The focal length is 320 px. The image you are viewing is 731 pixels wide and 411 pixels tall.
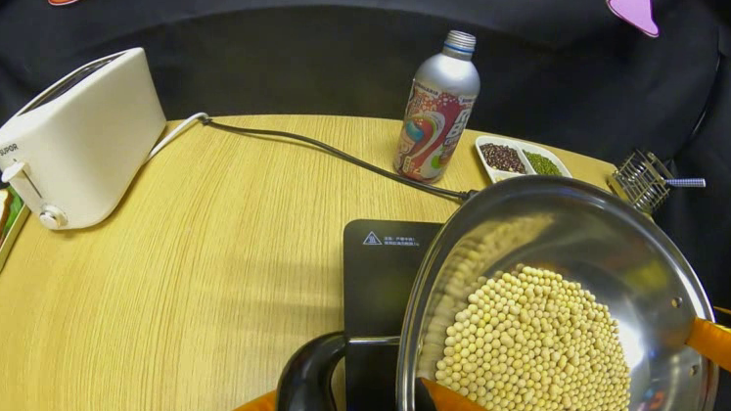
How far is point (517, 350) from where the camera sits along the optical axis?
6.63 inches

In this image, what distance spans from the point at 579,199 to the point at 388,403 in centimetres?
19.2

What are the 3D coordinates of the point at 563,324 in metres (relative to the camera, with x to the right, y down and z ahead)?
(0.150, 0.094, 0.184)

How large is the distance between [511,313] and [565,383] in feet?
0.244

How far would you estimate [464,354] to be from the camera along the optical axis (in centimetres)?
16.6

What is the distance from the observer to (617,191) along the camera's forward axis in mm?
386

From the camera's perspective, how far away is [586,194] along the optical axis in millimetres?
180

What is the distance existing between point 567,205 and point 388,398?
179 mm

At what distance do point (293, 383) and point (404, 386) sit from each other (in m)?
0.045

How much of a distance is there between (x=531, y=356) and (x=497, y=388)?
3.7cm

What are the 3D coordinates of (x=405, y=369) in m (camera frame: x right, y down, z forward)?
(0.016, 0.073, 0.107)

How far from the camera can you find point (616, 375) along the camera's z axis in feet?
0.501

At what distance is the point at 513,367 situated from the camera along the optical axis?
0.528 ft

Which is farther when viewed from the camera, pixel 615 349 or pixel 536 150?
pixel 536 150

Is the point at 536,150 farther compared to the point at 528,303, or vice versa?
the point at 536,150

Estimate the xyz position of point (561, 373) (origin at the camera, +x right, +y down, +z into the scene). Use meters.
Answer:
(0.139, 0.125, 0.156)

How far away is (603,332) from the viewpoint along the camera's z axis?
18.2cm

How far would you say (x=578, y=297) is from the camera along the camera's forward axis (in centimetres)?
20.1

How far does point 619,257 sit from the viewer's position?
0.192 m
